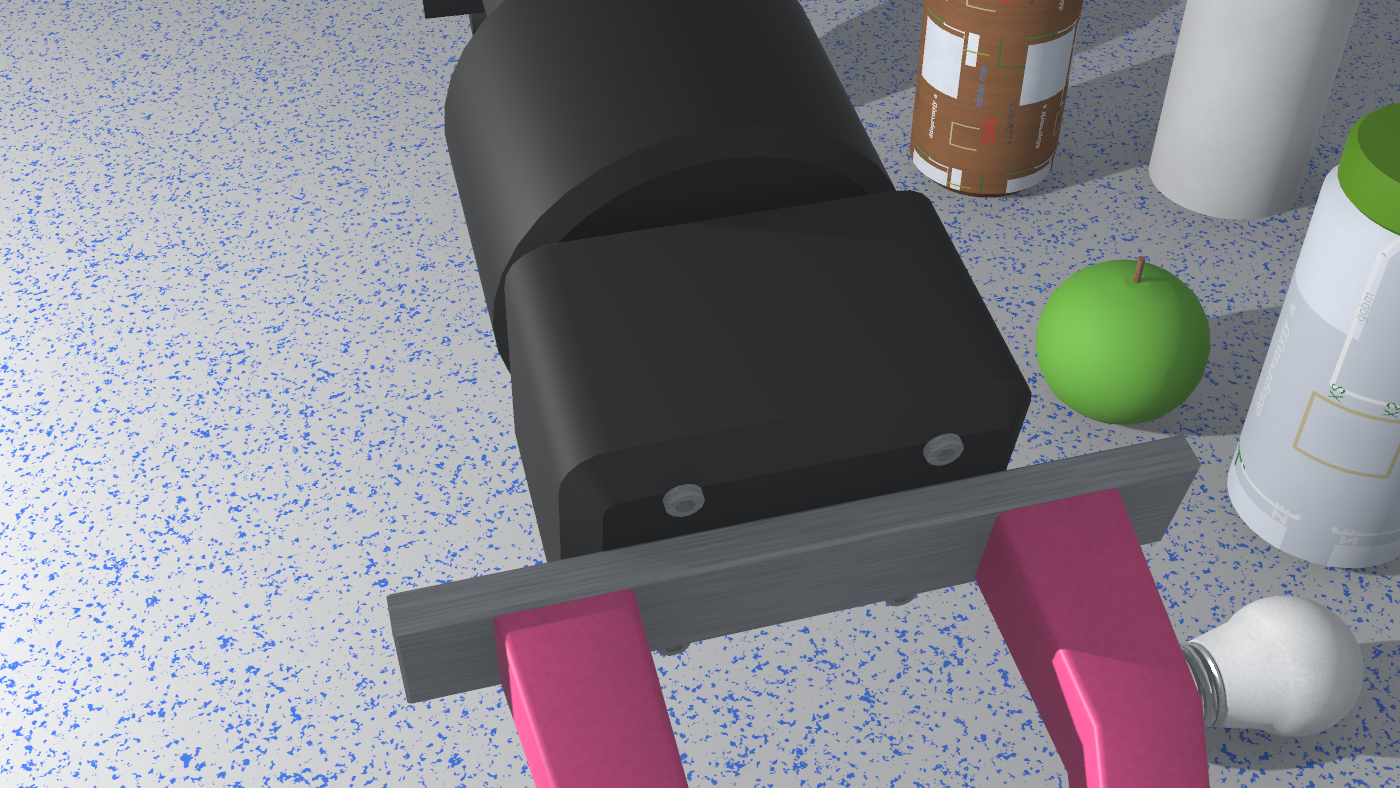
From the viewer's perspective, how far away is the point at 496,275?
21.3 centimetres

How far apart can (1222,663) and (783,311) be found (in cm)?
28.7

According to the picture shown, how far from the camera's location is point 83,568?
1.647ft

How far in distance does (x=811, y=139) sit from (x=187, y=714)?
1.098 ft

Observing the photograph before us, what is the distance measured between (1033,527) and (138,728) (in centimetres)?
35.1

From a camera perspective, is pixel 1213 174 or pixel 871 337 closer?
pixel 871 337

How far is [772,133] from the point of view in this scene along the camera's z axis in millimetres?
202

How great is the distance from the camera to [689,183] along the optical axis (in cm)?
20.2

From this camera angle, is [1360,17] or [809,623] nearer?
[809,623]

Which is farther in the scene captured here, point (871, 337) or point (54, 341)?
point (54, 341)

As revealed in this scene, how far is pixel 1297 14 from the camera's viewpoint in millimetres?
578

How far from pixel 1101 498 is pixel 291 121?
1.945 feet

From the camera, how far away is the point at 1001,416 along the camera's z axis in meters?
0.187

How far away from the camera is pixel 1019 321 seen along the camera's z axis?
59.4 cm

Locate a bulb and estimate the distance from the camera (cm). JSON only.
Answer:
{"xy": [1277, 668], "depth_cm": 42.3}

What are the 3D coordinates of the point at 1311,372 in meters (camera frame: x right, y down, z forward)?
(0.187, -0.007, 0.452)

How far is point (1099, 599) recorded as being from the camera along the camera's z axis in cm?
18.5

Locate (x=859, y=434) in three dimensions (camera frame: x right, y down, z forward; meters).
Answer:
(0.020, 0.005, 0.183)
